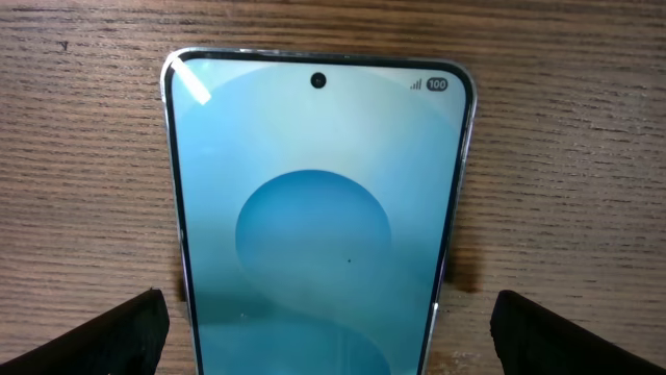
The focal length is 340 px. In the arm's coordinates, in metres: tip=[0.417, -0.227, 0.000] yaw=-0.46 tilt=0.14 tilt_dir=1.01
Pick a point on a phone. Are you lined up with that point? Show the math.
Phone: pixel (319, 139)
Spot straight below the gripper: (330, 301)
Gap right in the picture ≈ -0.003 m
Gap up in the picture ≈ 0.048 m
Picture right, in the arm's axes = (cos(yaw), sin(yaw)) = (cos(-0.46), sin(-0.46)) = (0.896, -0.444)
Picture up, in the arm's axes = (-sin(yaw), cos(yaw)) = (0.444, 0.896)
Move = gap right · picture right + gap up · picture up = -0.003 · (0.896, -0.444) + 0.048 · (0.444, 0.896) = (0.019, 0.044) m
Goal = tip + move = (0.417, -0.227) + (0.019, 0.044) = (0.436, -0.183) m
Distance to move = √(0.019² + 0.044²) = 0.048 m
Lined up (within 0.02 m)? 0.048 ≥ 0.02, so no
